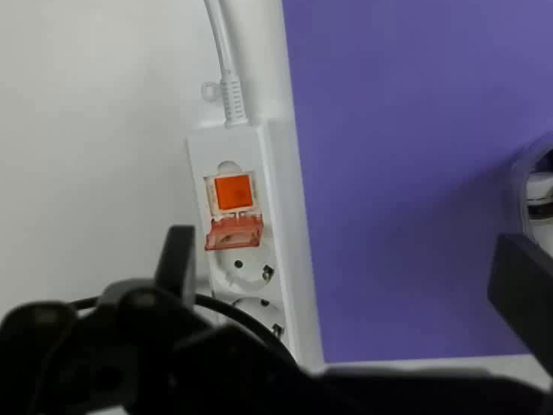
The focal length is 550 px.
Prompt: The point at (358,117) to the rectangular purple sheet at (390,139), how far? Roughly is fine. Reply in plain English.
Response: Straight-line distance, the point at (358,117) to the rectangular purple sheet at (390,139): 24 millimeters.

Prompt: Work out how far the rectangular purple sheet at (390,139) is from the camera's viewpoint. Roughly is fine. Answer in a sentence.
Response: The depth of the rectangular purple sheet at (390,139) is 353 millimeters.

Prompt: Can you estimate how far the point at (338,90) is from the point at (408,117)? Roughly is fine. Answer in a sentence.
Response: The real-world distance between the point at (408,117) and the point at (338,90) is approximately 47 millimeters.

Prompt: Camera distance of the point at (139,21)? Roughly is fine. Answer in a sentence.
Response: In camera coordinates, the point at (139,21) has a depth of 344 millimeters.

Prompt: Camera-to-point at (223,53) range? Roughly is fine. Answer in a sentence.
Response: The distance between the camera and the point at (223,53) comes out to 338 millimeters.

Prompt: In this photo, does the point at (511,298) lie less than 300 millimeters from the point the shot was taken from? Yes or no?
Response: Yes.

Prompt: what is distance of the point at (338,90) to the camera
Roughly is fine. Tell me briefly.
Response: The depth of the point at (338,90) is 347 millimeters.

